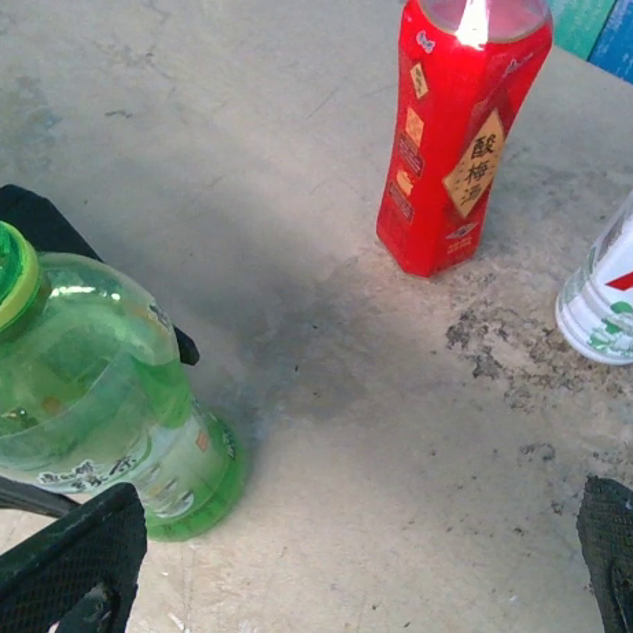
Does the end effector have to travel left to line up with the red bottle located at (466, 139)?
No
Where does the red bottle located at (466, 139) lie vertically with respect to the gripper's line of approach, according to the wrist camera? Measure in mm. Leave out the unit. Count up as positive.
32
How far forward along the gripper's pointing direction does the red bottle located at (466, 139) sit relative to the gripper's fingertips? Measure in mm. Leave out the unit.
209
